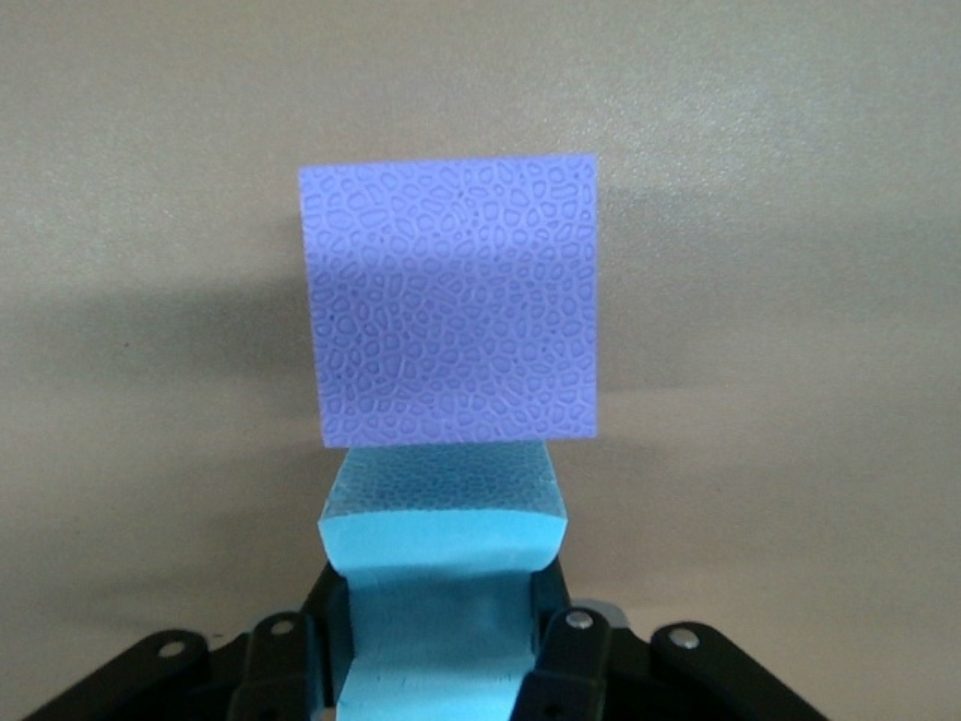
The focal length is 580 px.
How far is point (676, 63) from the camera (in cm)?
16.6
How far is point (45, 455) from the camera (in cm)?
19.2
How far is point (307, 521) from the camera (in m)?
0.197
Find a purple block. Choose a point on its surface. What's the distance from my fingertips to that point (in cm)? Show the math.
Where the fingertips would meet: at (445, 574), depth ≈ 16.4 cm
Purple block: at (452, 269), depth ≈ 11.7 cm
Forward = object depth - fingertip depth = 11.7 - 16.4 = -4.7 cm
Right of the fingertips ≈ 0.4 cm
Down from the fingertips ≈ -7.8 cm
Distance = sqrt(forward^2 + right^2 + down^2) = sqrt((-4.7)^2 + 0.4^2 + (-7.8)^2) = 9.1 cm
